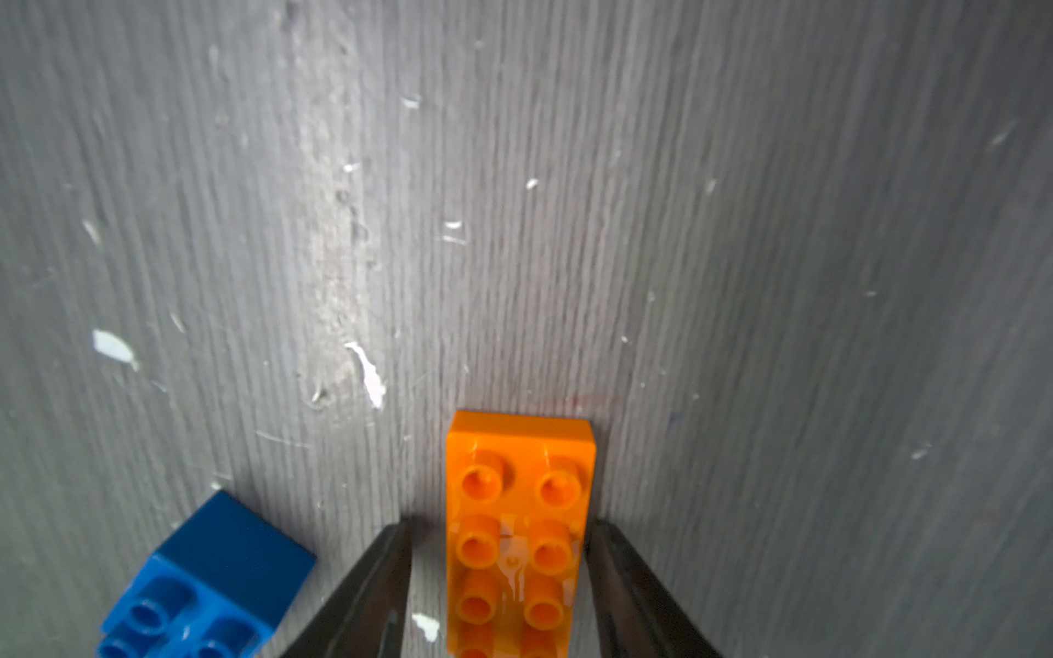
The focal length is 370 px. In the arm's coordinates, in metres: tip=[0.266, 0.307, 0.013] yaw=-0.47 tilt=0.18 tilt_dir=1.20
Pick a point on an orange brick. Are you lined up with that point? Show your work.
Orange brick: pixel (521, 466)
Where the gripper would land: (516, 541)
Offset right in the picture: about 0.001 m
Offset up in the picture: about 0.029 m
Picture right, in the arm's axes = (cos(yaw), sin(yaw)) = (cos(-0.47), sin(-0.47)) = (0.892, -0.453)
Picture up, in the arm's axes = (-sin(yaw), cos(yaw)) = (0.453, 0.892)
Move = offset right * picture right + offset up * picture up = 0.001 * (0.892, -0.453) + 0.029 * (0.453, 0.892) = (0.014, 0.025) m
Target = tip + move = (0.266, 0.307) + (0.014, 0.025) = (0.280, 0.332) m
Length of the move = sqrt(0.014^2 + 0.025^2) = 0.029 m
Lined up (within 0.02 m)? 0.029 >= 0.02, so no
